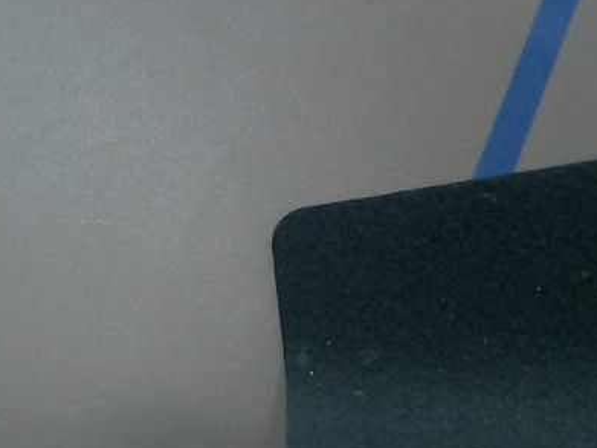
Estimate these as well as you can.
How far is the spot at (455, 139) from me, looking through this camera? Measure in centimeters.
20.1 centimeters, roughly.
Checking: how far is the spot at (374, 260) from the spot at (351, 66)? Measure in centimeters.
Best guess: 6.3 centimeters.
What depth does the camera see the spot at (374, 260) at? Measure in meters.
Its depth is about 0.183 meters.
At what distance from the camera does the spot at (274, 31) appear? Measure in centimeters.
The depth is 21.8 centimeters.
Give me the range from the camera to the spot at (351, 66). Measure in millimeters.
I'd estimate 212 millimeters.
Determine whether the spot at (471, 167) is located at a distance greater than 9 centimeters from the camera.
yep
